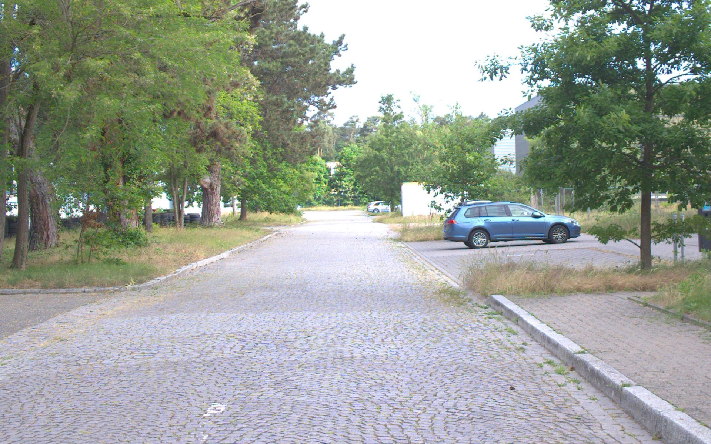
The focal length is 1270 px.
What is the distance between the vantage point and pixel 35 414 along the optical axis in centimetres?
958

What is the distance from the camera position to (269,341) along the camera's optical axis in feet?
45.5

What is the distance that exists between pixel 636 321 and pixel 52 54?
11.8 metres

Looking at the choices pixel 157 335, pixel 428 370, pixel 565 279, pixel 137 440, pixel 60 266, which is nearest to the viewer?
pixel 137 440

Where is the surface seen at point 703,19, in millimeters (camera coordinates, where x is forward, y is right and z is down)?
(19256, 5317, -2987)

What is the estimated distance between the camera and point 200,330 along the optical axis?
15383mm

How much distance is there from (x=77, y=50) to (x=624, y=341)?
12910 mm

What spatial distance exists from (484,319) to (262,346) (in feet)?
14.1

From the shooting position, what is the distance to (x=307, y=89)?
5706 centimetres

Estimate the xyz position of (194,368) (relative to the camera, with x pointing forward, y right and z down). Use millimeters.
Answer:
(11927, -1487, 1409)

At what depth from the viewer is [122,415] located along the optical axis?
9325mm

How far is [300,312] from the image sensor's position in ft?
57.6

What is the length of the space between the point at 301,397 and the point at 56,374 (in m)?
3.28

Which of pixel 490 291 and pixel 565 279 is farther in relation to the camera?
pixel 490 291

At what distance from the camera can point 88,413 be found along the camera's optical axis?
9.47 meters

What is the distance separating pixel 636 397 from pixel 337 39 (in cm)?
5575

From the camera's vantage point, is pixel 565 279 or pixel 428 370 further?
pixel 565 279

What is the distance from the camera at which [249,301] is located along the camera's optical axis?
1992 centimetres

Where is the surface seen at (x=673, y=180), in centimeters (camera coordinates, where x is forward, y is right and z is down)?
(2210, 558, -65)

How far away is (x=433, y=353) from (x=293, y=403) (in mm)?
3543

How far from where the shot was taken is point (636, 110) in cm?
1932

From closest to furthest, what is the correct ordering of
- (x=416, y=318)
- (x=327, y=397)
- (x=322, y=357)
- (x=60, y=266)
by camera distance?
(x=327, y=397), (x=322, y=357), (x=416, y=318), (x=60, y=266)
